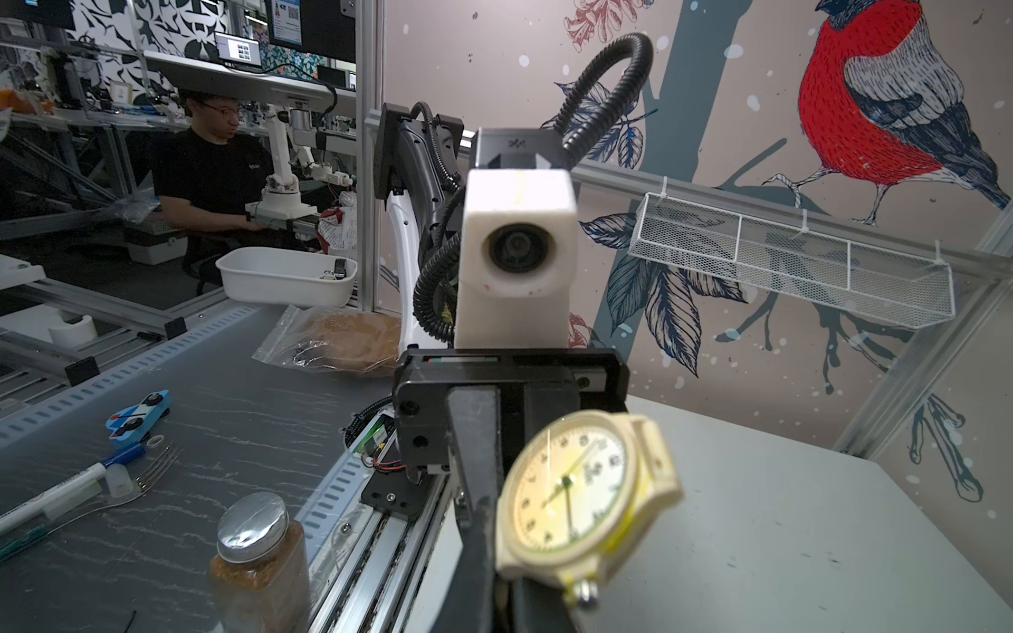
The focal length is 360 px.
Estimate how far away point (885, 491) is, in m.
0.585
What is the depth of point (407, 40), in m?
0.594
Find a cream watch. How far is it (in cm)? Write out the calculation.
Position in the image: (592, 482)
Edge pixels: (516, 578), (647, 418)
Apparent size = sqrt((647 - 516)^2 + (578 - 418)^2) = 207 px
Actual size: about 3.8 cm
Distance = focal length * actual size / apparent size = 360 * 3.8 / 207 = 6.6 cm
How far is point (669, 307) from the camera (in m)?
0.683
